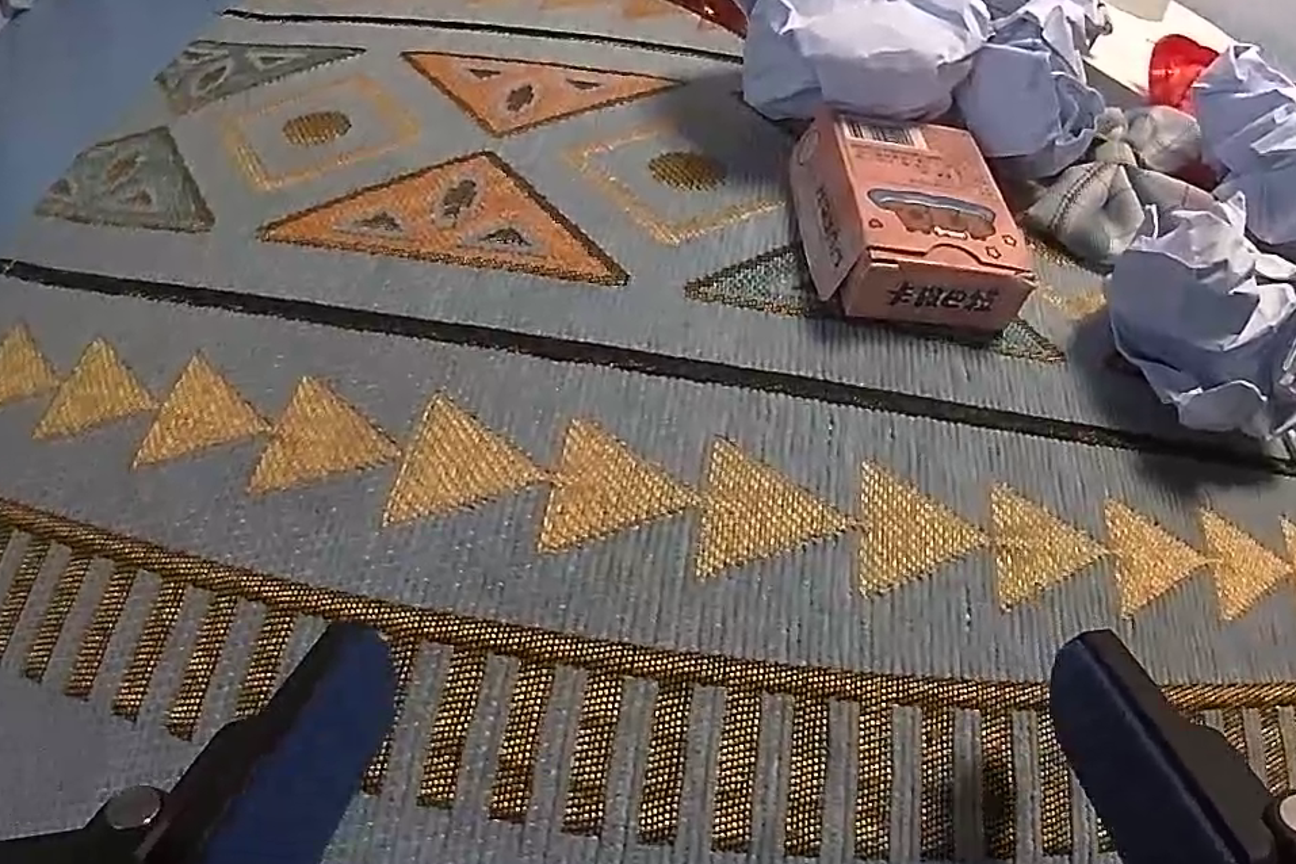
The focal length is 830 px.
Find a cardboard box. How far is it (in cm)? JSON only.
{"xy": [909, 232], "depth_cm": 16.9}
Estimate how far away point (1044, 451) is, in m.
0.165
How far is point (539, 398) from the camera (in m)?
0.153
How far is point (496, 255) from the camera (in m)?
0.175
